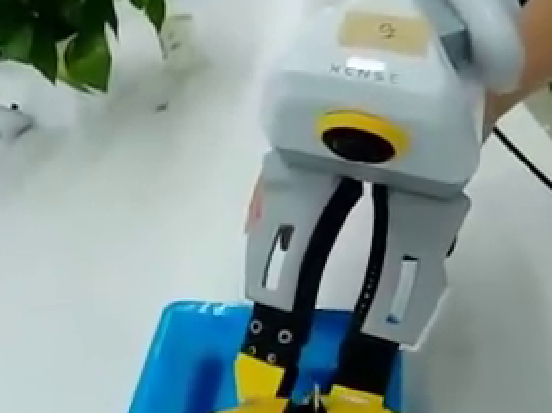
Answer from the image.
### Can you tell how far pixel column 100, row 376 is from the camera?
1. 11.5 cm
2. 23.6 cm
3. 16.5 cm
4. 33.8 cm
2

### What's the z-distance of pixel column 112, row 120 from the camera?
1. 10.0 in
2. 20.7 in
2

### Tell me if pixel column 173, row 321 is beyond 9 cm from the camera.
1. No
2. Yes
2

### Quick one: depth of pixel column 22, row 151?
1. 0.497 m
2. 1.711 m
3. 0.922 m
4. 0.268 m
1

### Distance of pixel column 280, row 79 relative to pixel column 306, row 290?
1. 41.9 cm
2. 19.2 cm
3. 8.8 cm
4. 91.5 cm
3

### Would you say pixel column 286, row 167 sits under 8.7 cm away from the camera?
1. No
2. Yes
1

